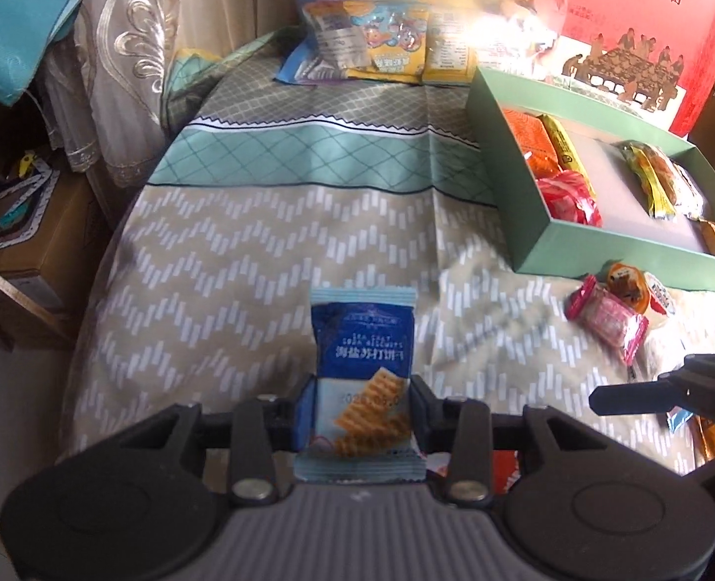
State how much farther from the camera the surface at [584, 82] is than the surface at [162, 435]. 37.4 cm
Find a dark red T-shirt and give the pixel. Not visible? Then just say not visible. not visible
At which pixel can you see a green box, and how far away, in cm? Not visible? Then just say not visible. [500, 174], 27.6 cm
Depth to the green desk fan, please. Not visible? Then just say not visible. not visible
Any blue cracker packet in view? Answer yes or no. Yes
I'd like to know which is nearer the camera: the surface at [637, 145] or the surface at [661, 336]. The surface at [661, 336]
